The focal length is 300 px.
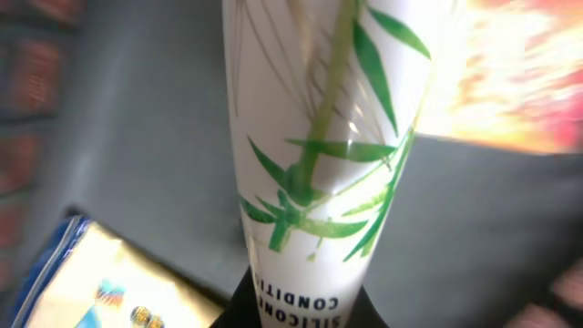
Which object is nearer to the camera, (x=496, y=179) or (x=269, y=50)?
(x=269, y=50)

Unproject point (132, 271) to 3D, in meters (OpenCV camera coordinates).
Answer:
(-0.088, 0.059, 0.161)

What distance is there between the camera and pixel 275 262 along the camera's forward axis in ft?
0.238

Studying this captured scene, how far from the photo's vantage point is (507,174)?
0.471 feet

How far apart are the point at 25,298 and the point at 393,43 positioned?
222mm

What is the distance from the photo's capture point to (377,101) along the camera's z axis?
71 millimetres

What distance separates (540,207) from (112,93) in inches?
8.12

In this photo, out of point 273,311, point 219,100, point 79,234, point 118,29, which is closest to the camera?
point 273,311

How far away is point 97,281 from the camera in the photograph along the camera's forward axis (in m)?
0.162

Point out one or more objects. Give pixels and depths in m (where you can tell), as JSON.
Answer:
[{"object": "red-orange pack", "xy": [519, 83]}, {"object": "white tube", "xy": [319, 137], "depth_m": 0.068}]

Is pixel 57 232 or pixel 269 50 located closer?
pixel 269 50

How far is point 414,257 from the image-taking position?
0.164m

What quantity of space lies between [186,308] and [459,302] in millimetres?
156

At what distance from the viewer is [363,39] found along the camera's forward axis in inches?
2.59

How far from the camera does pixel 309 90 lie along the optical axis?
0.067 m

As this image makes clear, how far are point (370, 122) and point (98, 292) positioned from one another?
177 millimetres

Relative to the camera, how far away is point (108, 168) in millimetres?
142

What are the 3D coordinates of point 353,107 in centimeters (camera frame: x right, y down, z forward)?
(1.4, -1.3, 6.9)
